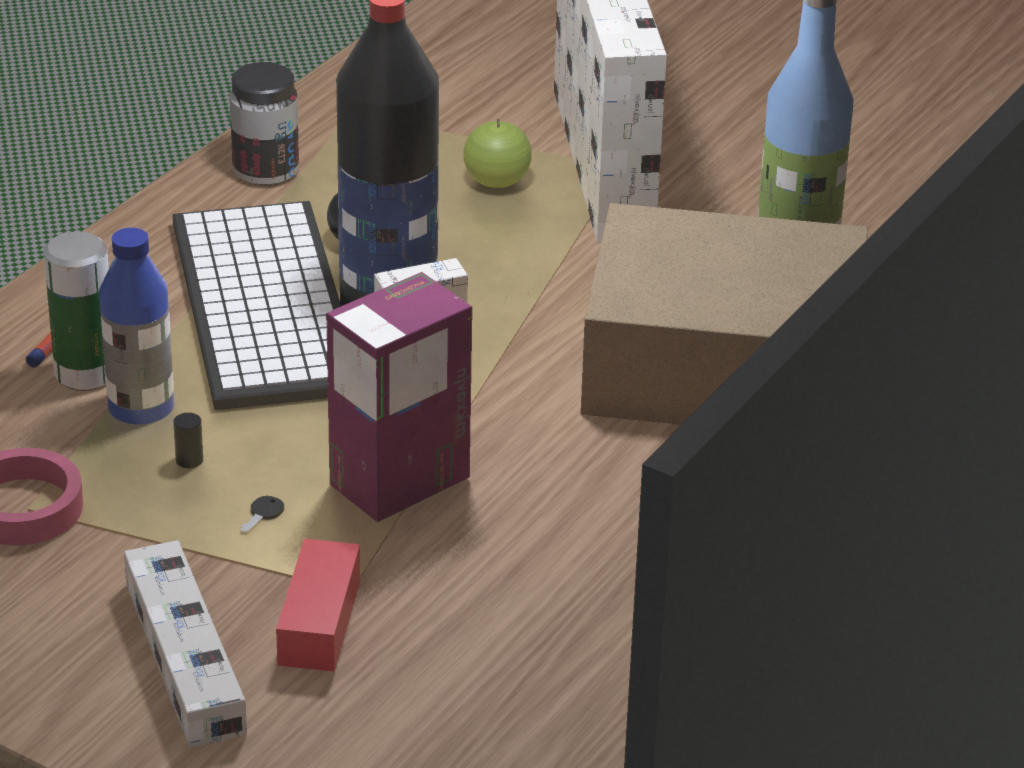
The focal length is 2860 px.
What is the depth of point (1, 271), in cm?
418.0
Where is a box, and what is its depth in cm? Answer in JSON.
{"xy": [693, 302], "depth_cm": 241.8}
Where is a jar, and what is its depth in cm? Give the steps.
Location: (264, 124)
Opposite edges: (262, 62), (265, 185)
Apparent size = √((265 - 262)² + (185 - 62)²) = 123 px
Actual size ≈ 11.7 cm
Distance = focal length · actual size / apparent size = 2860 · 11.7 / 123 = 272.0 cm
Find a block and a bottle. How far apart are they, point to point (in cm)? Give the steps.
Block: at (318, 605), depth ≈ 218.1 cm
Bottle: at (136, 333), depth ≈ 237.1 cm
Difference across the image ≈ 26.7 cm
Depth difference = 237.1 - 218.1 = 19.0 cm
Straight-line distance = √(difference across the image² + depth difference²) = √(26.7² + 19.0²) = 32.8 cm
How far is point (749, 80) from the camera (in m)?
2.931
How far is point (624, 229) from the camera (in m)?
2.509
